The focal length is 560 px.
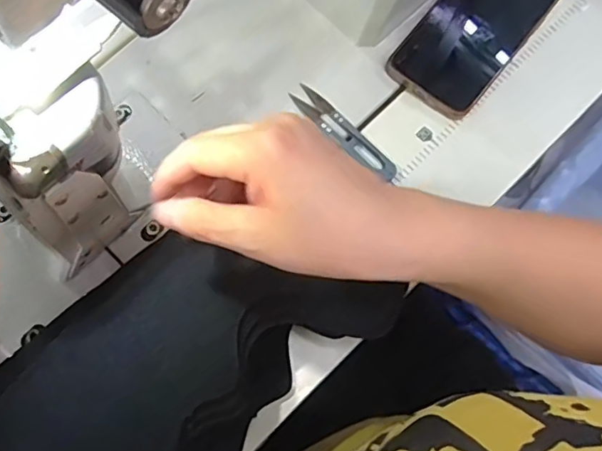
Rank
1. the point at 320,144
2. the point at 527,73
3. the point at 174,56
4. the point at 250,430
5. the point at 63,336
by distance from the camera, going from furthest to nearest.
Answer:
the point at 527,73 > the point at 174,56 > the point at 250,430 > the point at 63,336 > the point at 320,144

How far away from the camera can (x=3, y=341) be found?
0.356 metres

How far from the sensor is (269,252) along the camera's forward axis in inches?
10.60

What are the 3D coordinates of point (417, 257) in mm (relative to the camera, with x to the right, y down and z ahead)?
(54, 15, 274)

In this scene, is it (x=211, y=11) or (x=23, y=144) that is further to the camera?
(x=211, y=11)

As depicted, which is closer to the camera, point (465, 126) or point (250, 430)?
point (250, 430)

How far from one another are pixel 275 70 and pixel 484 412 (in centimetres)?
30.6

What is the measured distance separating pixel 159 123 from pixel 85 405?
216 millimetres

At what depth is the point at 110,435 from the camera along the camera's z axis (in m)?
0.315

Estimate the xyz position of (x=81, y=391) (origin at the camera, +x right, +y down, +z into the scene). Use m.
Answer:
(-0.134, 0.102, 0.322)

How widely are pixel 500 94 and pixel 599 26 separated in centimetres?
11.5

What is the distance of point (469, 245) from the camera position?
0.283 metres

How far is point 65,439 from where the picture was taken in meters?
0.309

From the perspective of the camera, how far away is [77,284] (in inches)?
14.88

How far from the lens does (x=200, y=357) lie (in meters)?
0.335

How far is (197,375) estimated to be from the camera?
33.2cm

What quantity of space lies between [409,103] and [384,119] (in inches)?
1.05

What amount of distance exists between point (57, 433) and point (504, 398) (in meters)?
0.243

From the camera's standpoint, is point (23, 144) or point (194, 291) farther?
point (194, 291)

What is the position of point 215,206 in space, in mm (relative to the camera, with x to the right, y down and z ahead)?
(-43, -9, 271)

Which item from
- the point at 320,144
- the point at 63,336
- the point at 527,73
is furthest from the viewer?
the point at 527,73

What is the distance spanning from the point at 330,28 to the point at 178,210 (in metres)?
0.265

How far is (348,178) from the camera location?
0.879 ft
